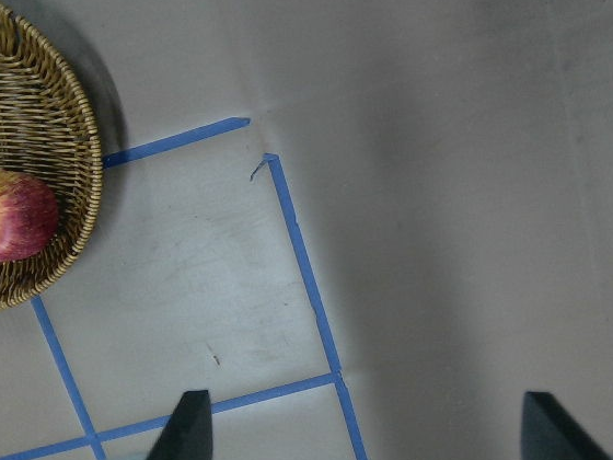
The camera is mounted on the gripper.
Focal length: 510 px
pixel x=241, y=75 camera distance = 40.2 cm
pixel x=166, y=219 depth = 42.5 cm
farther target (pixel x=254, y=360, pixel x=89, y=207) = Pixel x=254, y=360
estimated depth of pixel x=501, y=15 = 38.9 cm
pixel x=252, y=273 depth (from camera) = 43.2 cm
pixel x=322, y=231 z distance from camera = 42.4 cm
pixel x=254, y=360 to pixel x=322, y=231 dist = 13.1 cm
